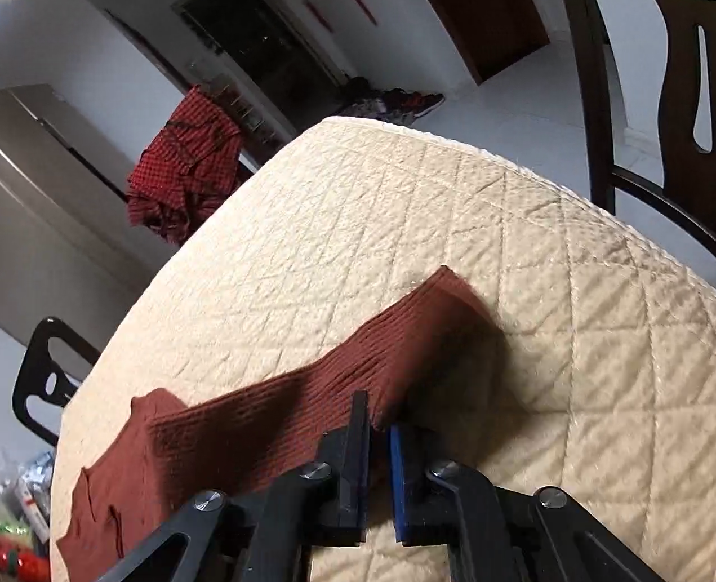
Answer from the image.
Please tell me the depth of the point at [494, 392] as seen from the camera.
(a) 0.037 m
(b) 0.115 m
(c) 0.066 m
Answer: (b) 0.115 m
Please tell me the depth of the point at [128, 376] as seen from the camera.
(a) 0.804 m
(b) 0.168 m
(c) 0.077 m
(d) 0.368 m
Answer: (d) 0.368 m
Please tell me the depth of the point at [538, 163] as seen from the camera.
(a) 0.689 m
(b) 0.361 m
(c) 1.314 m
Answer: (c) 1.314 m
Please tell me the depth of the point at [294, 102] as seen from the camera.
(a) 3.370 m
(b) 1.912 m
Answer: (a) 3.370 m
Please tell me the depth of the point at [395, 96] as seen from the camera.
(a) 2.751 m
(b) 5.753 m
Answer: (a) 2.751 m
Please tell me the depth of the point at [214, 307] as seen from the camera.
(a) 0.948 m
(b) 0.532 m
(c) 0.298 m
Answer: (c) 0.298 m
